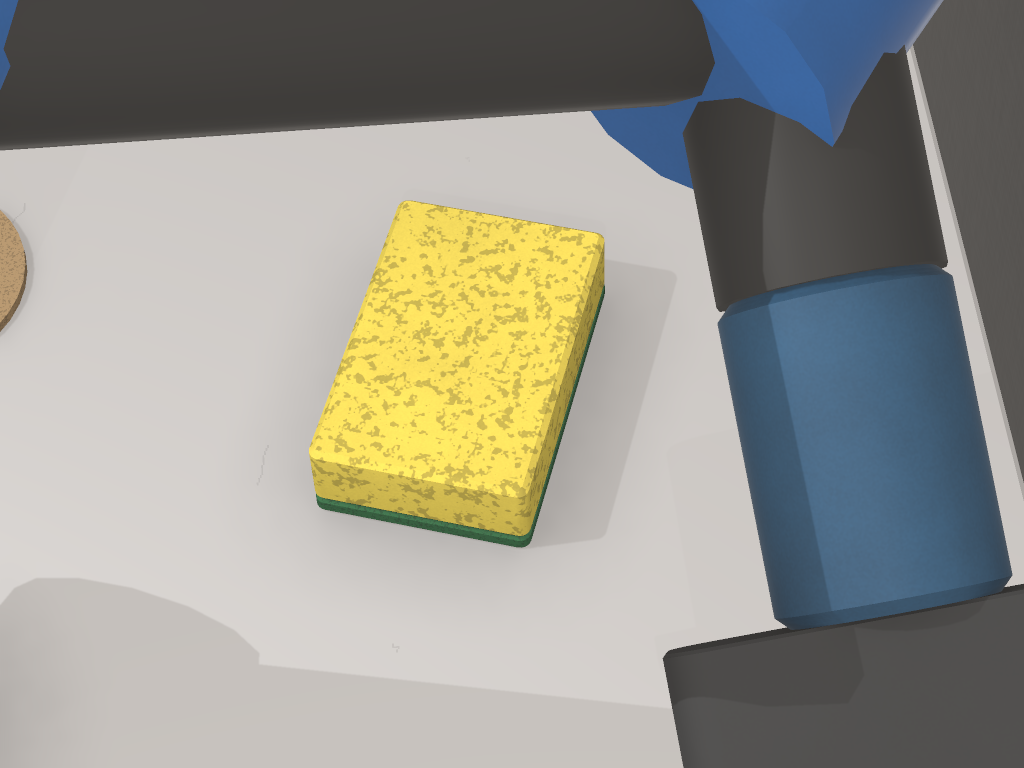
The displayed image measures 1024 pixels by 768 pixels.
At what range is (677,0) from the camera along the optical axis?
55.3 cm

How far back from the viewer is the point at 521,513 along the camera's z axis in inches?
33.65

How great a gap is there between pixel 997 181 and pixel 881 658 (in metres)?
1.130

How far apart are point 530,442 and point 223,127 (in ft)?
1.132

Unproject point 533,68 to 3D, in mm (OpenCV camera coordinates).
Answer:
(4, -65, 544)

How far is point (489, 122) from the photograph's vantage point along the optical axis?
98.5cm

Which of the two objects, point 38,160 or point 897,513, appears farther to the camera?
point 38,160

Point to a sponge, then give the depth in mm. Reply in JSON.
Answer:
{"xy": [460, 373], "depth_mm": 875}

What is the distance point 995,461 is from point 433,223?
0.207 metres

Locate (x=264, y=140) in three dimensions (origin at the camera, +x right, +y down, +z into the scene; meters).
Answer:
(-0.091, -0.090, 0.983)

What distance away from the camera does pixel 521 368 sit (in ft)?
2.873

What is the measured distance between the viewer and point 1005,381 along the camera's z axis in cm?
168.6

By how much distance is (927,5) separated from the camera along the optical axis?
585 millimetres

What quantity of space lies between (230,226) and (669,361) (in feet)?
0.554

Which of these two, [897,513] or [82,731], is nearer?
[897,513]

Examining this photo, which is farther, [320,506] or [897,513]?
[320,506]

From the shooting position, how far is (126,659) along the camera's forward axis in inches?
33.50

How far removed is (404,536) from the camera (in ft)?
2.873
